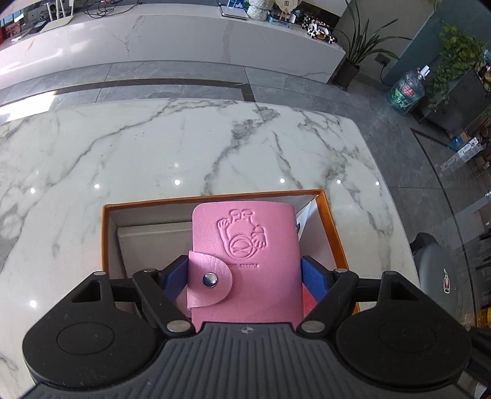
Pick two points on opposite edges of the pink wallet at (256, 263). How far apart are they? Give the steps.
Real span ≈ 6.7 cm
Endpoints: (188, 266), (300, 262)
Apparent span = √((300 − 188)² + (266 − 262)²) = 112 px
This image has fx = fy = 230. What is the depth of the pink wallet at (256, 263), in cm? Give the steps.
Depth = focal length × real span ÷ apparent span = 230 × 6.7 ÷ 112 = 13.8 cm
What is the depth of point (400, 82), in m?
1.405
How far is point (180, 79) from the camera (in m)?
0.945
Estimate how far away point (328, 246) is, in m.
0.214
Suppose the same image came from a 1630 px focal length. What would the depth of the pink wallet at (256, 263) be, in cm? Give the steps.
Depth = focal length × real span ÷ apparent span = 1630 × 6.7 ÷ 112 = 97.5 cm
